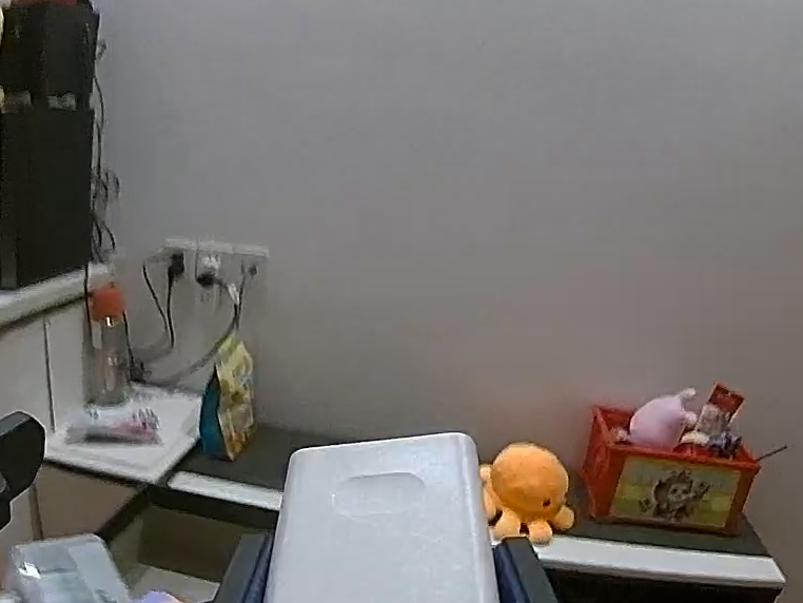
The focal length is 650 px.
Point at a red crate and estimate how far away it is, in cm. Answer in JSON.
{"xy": [635, 485], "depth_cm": 115.5}
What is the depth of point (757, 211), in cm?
115.7
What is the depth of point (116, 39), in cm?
122.7
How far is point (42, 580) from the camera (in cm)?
29.0
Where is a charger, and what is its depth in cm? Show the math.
Position in the image: (384, 584)
Edge pixels: (267, 585), (493, 562)
Span in pixels = √((493 − 267)² + (585 − 562)²) = 227 px
Physical span ≈ 3.8 cm
Depth = focal length × physical span / span in pixels = 650 × 3.8 / 227 = 10.9 cm
